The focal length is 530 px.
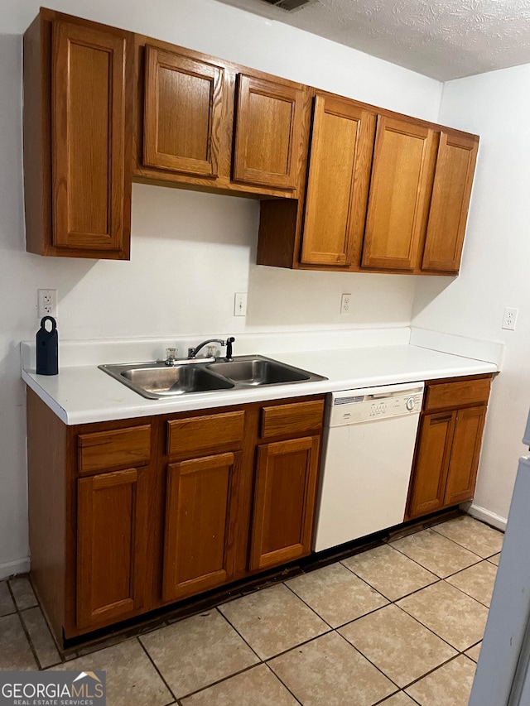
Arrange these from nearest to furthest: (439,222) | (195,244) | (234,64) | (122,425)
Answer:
(122,425) < (234,64) < (195,244) < (439,222)

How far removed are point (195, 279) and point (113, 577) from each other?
137cm

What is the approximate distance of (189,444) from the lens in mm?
2008

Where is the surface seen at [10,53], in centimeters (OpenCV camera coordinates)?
(-96, -113, 201)

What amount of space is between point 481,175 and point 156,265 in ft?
6.64

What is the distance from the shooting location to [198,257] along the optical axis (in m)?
2.60

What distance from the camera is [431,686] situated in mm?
1940

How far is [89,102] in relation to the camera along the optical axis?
1.89 meters

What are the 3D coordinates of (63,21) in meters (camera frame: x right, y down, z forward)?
(-0.68, -1.11, 1.79)

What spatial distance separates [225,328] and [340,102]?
3.99 ft

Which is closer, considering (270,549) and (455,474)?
(270,549)

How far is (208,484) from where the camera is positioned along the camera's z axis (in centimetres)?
210

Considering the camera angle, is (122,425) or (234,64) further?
(234,64)

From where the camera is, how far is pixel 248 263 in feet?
9.11

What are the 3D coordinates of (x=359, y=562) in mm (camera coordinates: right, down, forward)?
(475, 1049, 2672)

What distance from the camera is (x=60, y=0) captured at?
2.05 meters

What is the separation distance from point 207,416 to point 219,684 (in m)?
0.93

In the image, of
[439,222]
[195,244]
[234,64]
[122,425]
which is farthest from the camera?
[439,222]

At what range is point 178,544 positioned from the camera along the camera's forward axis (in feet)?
6.81

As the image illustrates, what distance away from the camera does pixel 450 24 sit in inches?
96.9

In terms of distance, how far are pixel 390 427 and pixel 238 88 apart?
5.55 ft

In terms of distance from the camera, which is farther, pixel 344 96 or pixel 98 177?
pixel 344 96

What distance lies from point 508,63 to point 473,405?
1.90 meters
